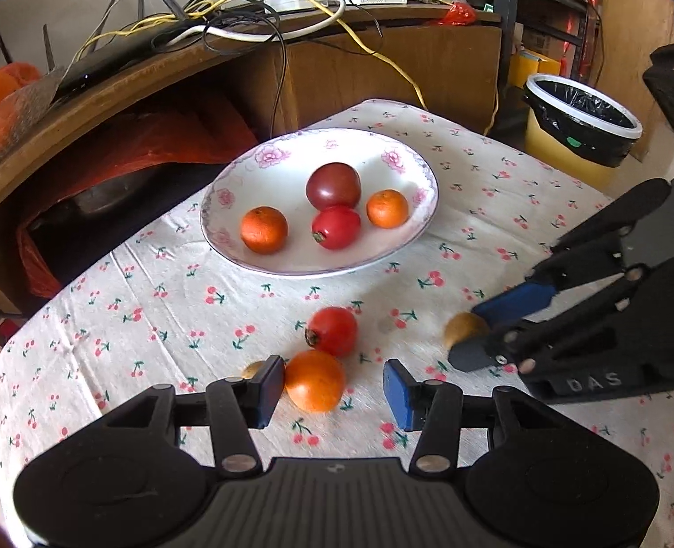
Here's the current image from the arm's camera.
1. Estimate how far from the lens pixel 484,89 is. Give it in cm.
48.9 centimetres
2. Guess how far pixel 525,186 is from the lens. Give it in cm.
26.7 centimetres
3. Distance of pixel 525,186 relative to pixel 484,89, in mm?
349 millimetres
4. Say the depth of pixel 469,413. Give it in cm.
9.0 centimetres
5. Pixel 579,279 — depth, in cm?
13.8 centimetres
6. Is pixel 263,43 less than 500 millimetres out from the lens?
yes
